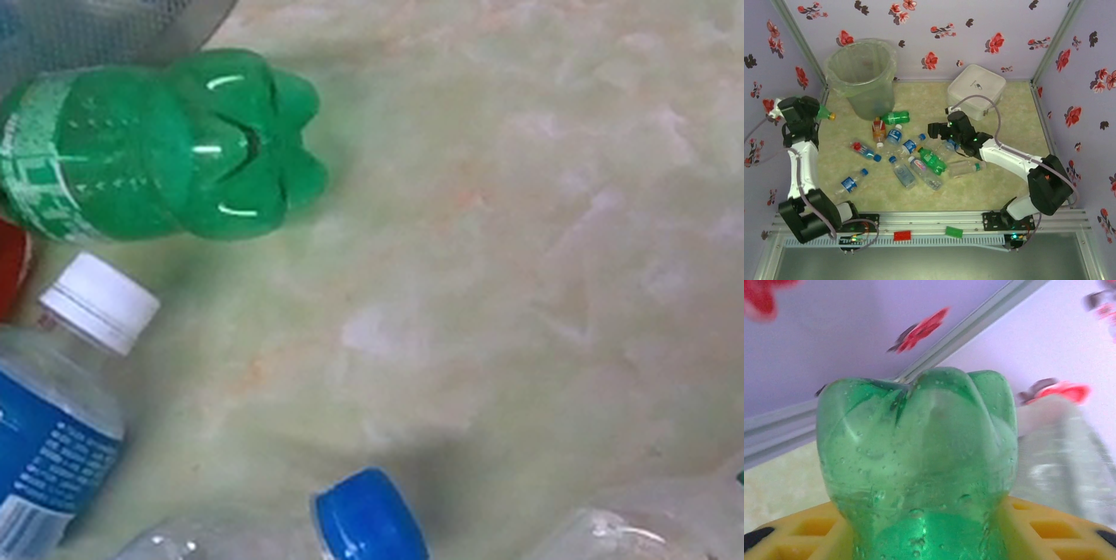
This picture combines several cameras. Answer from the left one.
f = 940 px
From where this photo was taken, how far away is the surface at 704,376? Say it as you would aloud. twenty-five centimetres
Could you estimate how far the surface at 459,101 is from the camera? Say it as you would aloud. thirty-three centimetres
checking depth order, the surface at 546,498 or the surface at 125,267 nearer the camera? the surface at 546,498
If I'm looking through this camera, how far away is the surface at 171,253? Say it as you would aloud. thirty-five centimetres
